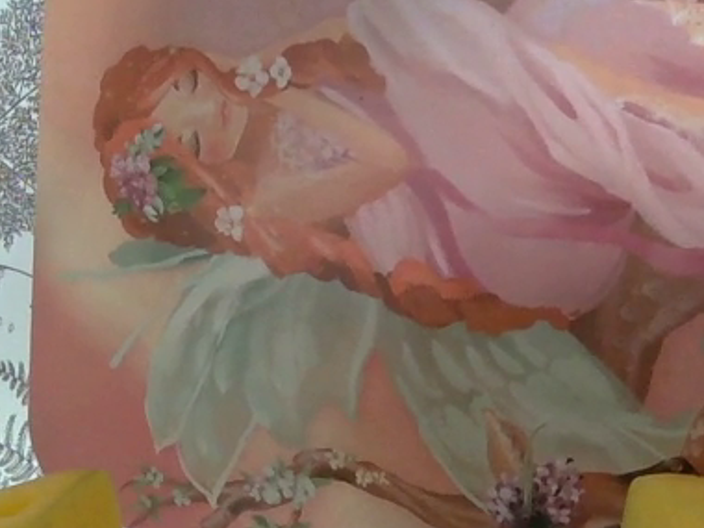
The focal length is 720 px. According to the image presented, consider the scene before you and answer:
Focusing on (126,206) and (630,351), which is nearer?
(630,351)

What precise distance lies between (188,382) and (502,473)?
55 mm

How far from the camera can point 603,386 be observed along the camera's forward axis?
86mm

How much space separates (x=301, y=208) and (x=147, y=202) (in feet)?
0.104

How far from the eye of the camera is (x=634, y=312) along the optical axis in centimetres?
8.3

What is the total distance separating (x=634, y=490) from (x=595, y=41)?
53 millimetres

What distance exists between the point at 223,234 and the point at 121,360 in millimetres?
32

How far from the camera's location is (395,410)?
0.329 ft

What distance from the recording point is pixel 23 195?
0.880ft

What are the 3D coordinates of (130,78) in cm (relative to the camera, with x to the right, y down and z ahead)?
(-3.7, -3.1, 12.1)

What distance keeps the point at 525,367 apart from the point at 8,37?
0.803ft

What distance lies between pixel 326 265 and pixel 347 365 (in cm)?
1.5

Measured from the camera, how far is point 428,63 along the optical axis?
3.69 inches

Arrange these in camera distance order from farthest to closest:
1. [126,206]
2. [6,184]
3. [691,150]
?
[6,184] → [126,206] → [691,150]

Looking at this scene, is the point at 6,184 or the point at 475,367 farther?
the point at 6,184

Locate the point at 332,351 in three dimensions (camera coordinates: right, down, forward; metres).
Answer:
(-0.003, 0.012, 0.105)

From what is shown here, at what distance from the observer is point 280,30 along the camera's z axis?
0.348ft

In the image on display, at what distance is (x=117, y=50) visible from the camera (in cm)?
12.3

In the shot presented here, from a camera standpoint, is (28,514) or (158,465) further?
(158,465)

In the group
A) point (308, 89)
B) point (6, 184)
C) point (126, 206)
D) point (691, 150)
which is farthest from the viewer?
point (6, 184)

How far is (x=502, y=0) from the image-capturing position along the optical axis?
0.090m

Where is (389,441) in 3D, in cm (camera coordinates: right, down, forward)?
(0.5, 2.5, 10.1)

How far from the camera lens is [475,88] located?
90mm
